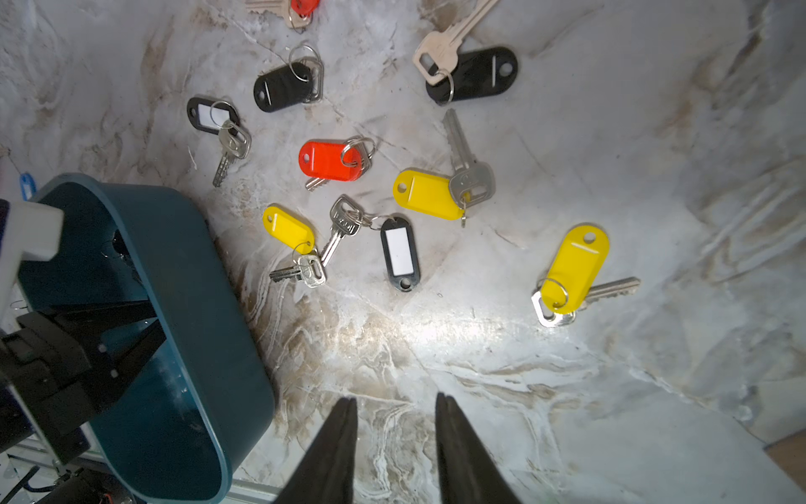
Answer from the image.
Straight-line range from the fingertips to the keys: 5.8in.
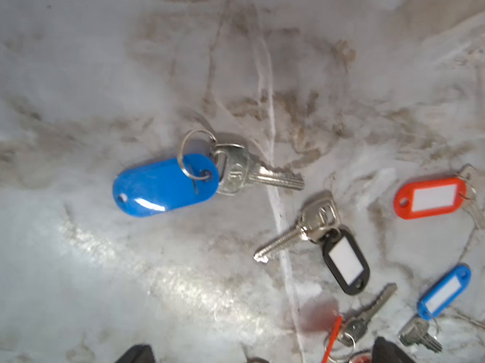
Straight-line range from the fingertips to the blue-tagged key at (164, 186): 3.0in.
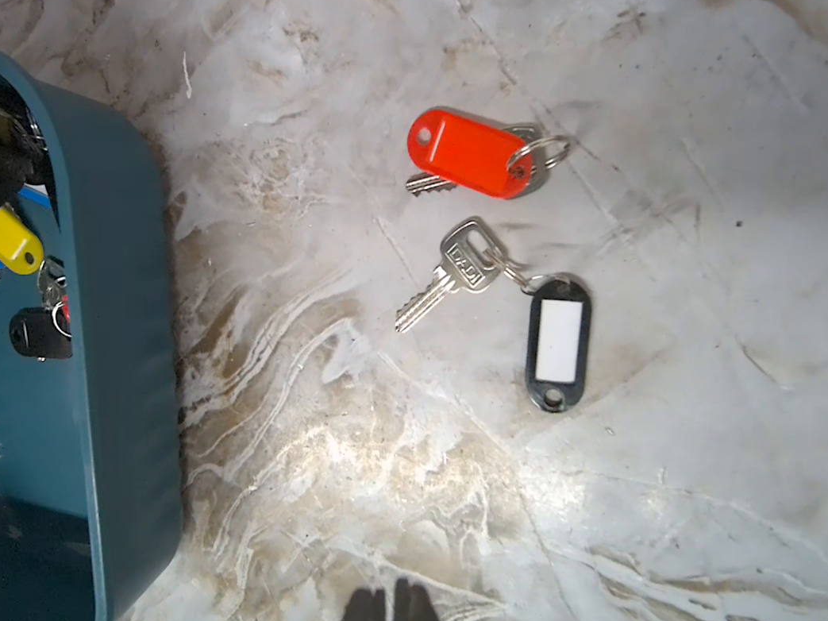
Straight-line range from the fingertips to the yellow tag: 10.6in.
